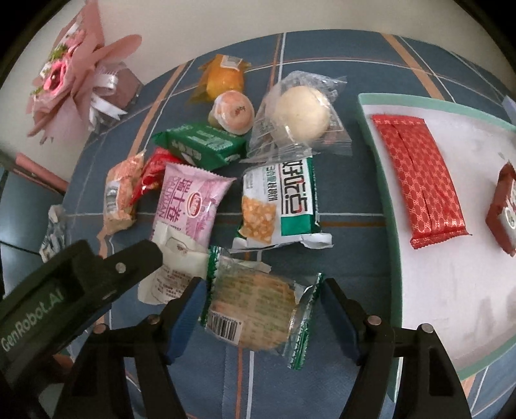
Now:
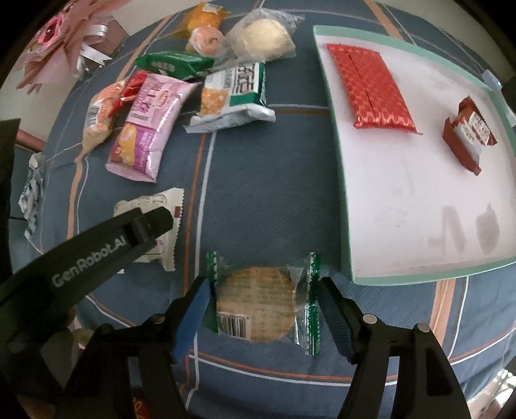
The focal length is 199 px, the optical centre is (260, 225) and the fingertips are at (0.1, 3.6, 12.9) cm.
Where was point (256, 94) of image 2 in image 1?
[311, 217]
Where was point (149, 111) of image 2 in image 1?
[180, 219]
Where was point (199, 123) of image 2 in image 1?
[244, 248]
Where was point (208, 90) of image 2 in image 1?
[250, 201]
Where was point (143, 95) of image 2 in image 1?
[168, 197]
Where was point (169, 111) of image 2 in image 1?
[204, 220]
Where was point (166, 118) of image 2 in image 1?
[203, 230]
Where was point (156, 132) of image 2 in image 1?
[194, 251]
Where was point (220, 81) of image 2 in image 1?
[263, 188]
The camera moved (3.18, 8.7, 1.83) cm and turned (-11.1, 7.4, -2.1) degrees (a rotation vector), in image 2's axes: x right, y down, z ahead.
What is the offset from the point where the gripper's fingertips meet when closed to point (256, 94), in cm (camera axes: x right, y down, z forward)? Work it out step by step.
Same point in image 1: (311, 217)
Lens distortion: too large to triangulate
Depth by eye ~ 13.7 cm
Right of the camera ~ -0.4 cm
Down from the camera ~ -10.6 cm
From the fingertips = (right, down, depth) - fingertips = (-0.4, -10.6, 13.7) - (0.1, 3.6, 12.9) = (-0.5, -14.2, 0.8) cm
Would closing now pinch that exact spot? no
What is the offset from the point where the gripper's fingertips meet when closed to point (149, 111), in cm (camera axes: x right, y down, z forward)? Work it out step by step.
Same point in image 1: (180, 219)
Lens distortion: too large to triangulate
Depth by eye ~ 14.5 cm
Right of the camera ~ -10.7 cm
Down from the camera ~ -10.9 cm
From the fingertips = (right, down, depth) - fingertips = (-10.7, -10.9, 14.5) - (0.1, 3.6, 12.9) = (-10.8, -14.5, 1.6) cm
Would closing now pinch that exact spot? no
